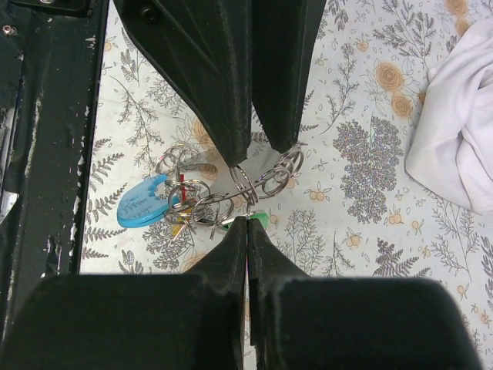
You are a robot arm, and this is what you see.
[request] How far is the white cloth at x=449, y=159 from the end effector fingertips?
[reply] ~32 centimetres
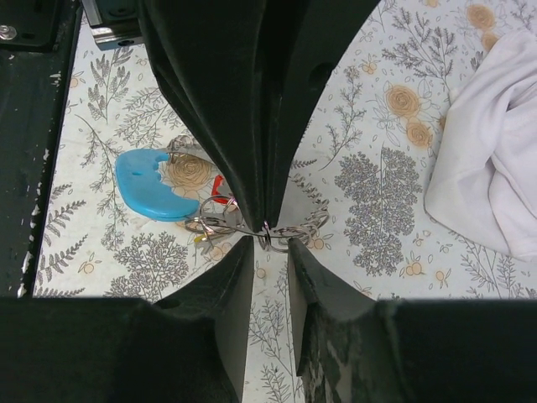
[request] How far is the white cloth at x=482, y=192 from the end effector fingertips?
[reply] ~28 centimetres
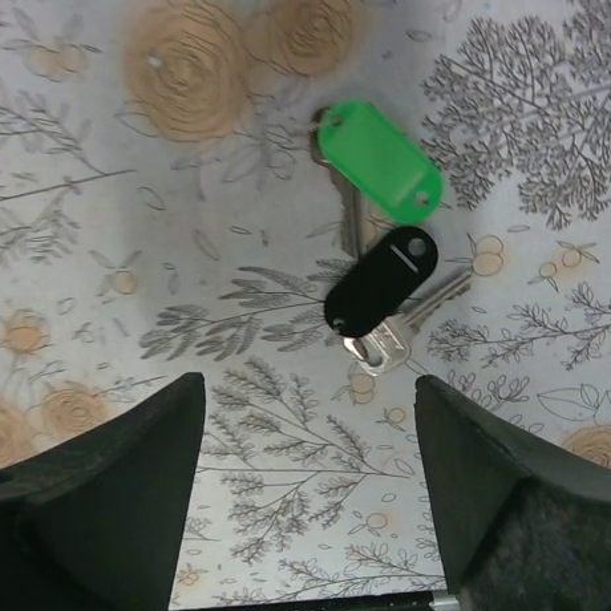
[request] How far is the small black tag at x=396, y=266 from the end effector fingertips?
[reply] ~6 centimetres
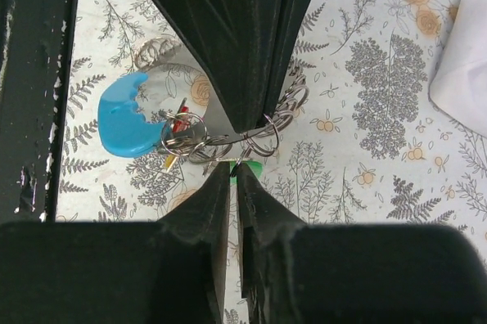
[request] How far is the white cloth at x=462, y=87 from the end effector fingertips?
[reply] ~27 centimetres
